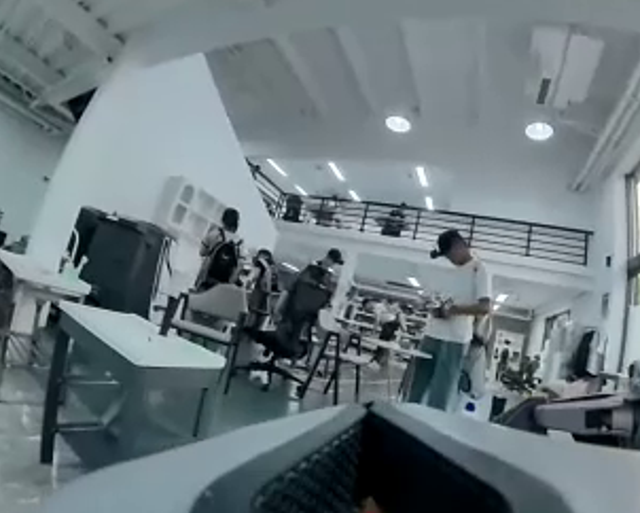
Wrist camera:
What's the spatial distance between pixel 102,282 and pixel 528,217? Answer in m. Number only. -> 6.98
How much distance separates the camera from pixel 596,414? Answer in m. Number only. -> 0.25
Say the depth of pixel 590,64. Answer in m. Number only. -> 3.23
Pixel 291,206 is how far from the camera? Answer in m. Number only. -> 7.44
